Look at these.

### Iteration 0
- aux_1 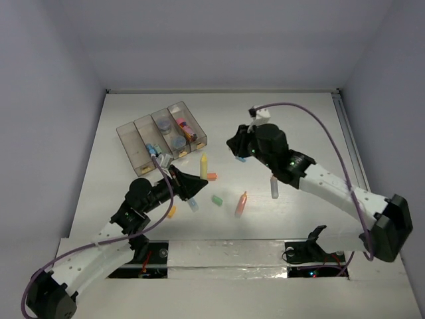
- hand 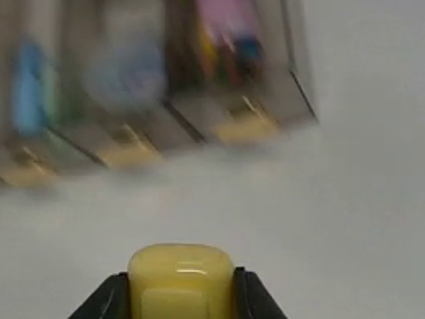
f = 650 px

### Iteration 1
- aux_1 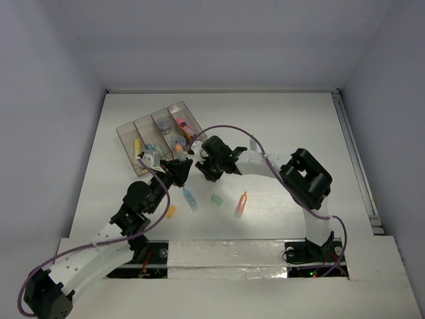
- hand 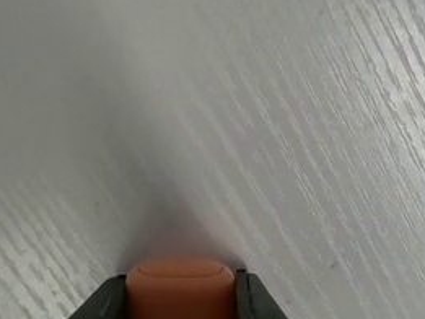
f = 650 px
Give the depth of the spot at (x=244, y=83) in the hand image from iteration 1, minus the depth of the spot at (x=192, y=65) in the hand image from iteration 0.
-28.8 centimeters

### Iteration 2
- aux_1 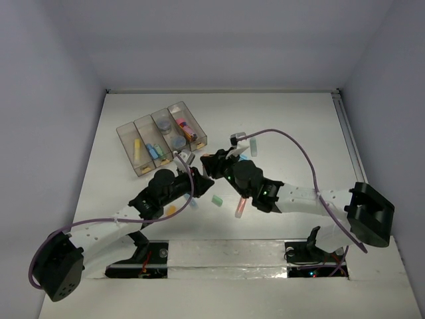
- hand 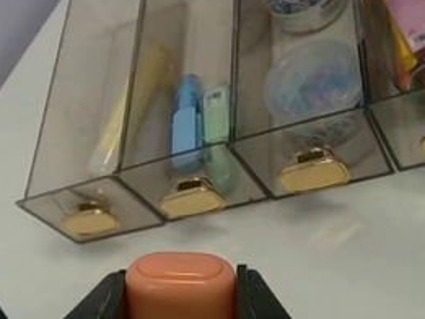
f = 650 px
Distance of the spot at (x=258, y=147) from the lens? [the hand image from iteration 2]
36.3 centimeters
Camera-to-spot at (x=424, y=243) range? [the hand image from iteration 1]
14.7 centimeters
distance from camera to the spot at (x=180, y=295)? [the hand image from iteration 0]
13.6 centimeters
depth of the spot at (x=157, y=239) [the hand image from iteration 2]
44.0 centimeters
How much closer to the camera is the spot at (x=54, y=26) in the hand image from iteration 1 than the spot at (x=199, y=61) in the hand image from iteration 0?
28.5 centimeters
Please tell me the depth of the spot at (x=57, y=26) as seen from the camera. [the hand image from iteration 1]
13.7 centimeters
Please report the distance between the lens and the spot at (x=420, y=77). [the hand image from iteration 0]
40.3 centimeters
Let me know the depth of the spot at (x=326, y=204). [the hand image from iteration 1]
14.5 centimeters
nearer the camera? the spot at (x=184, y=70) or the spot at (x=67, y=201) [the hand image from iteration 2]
The spot at (x=67, y=201)
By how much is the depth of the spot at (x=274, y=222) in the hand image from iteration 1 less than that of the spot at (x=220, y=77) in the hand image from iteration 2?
35.0 centimeters
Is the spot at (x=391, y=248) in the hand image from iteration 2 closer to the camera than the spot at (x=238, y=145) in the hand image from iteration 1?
Nope
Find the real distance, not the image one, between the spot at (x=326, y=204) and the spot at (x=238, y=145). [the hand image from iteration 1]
2.4 centimeters
